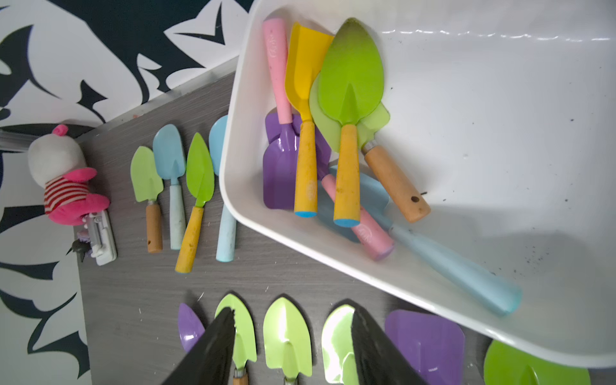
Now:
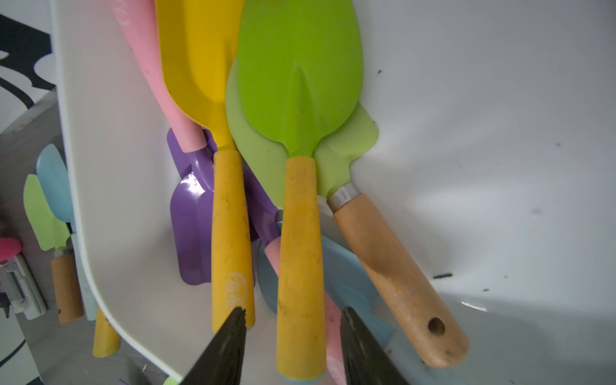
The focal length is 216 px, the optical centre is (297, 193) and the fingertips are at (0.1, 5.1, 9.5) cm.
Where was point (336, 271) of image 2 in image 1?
[365, 196]
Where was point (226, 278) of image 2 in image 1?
[306, 182]
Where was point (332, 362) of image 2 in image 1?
[362, 226]
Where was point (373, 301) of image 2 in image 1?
[383, 209]
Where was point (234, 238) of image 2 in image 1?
[311, 163]
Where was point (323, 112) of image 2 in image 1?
[361, 105]
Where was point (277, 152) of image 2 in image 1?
[335, 125]
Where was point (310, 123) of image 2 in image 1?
[354, 110]
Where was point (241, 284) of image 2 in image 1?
[314, 187]
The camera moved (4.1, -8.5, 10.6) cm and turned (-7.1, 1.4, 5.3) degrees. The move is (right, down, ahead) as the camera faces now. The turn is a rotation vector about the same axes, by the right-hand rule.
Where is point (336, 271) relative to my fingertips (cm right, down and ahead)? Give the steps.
Same point in image 1: (365, 196)
Lens distortion: small
With the camera's turn undone = (365, 196) rotated by (7.1, -1.4, -5.3) degrees = (358, 163)
Parallax in y = 163 − 271 = -108 px
Pixels from centre = 163 − 193 = -30 px
Depth = (focal length × move down − pixels from centre × move ahead) ÷ parallax = (216 × (-8.5) − (-30) × 10.6) ÷ (-108) = (-1836 − (-318)) ÷ (-108) = -1518 ÷ (-108) = 14.1 cm
Right of the camera ≈ 2.6 cm
Down from the camera ≈ 4.7 cm
Offset = (right, down, depth) − fingertips = (2.6, 4.7, 14.1) − (0.1, 5.1, 9.5) = (2.5, -0.4, 4.6) cm
Is that point where the fingertips would close? no
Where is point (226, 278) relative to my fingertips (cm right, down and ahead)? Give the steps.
Same point in image 1: (306, 182)
Lens distortion: small
With the camera's turn undone = (306, 182) rotated by (7.1, -1.4, -5.3) degrees = (298, 154)
Parallax in y = 154 − 278 = -124 px
Pixels from centre = 154 − 193 = -39 px
Depth = (focal length × move down − pixels from centre × move ahead) ÷ parallax = (216 × (-8.5) − (-39) × 10.6) ÷ (-124) = (-1836 − (-413.4)) ÷ (-124) = -1422.6 ÷ (-124) = 11.5 cm
Right of the camera ≈ -3.8 cm
Down from the camera ≈ 4.2 cm
Offset = (right, down, depth) − fingertips = (-3.8, 4.2, 11.5) − (0.1, 5.1, 9.5) = (-3.9, -0.9, 2.0) cm
Is that point where the fingertips would close? no
